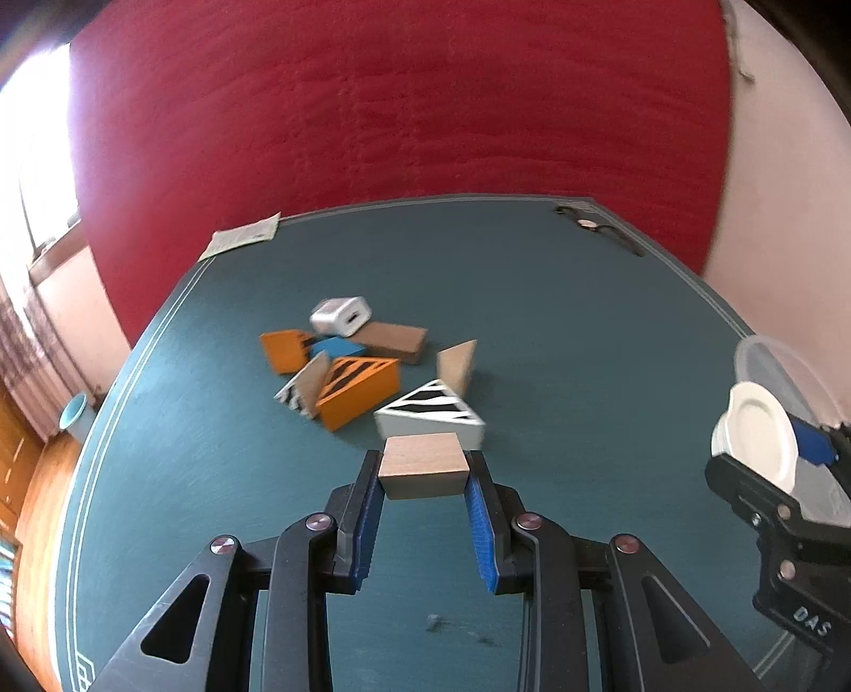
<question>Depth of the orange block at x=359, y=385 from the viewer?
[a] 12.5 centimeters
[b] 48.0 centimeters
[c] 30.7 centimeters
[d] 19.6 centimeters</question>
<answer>[d] 19.6 centimeters</answer>
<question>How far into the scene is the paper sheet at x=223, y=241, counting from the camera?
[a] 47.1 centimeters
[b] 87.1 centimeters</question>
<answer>[a] 47.1 centimeters</answer>
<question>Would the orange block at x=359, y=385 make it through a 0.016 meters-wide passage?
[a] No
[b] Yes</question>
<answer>[a] No</answer>
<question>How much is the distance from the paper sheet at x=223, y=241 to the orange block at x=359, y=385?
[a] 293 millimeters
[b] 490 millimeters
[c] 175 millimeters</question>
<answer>[b] 490 millimeters</answer>
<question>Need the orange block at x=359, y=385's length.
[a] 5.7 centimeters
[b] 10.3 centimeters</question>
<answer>[a] 5.7 centimeters</answer>
